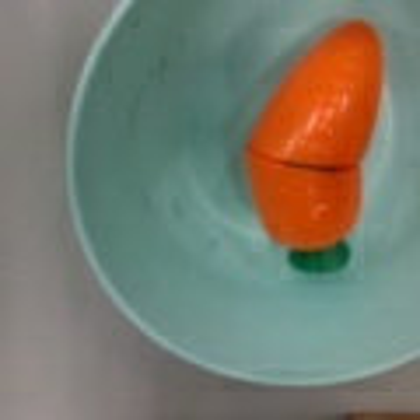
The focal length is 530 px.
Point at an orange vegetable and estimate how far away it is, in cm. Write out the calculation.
Position in the image: (306, 148)
Edges: (291, 248), (330, 38)
Span in pixels = √((330 − 291)² + (248 − 38)²) = 214 px
Physical span ≈ 6.2 cm
Distance = focal length × physical span ÷ span in pixels = 530 × 6.2 ÷ 214 = 15.4 cm
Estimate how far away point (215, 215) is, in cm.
18.8
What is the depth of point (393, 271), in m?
0.183
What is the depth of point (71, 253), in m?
0.198
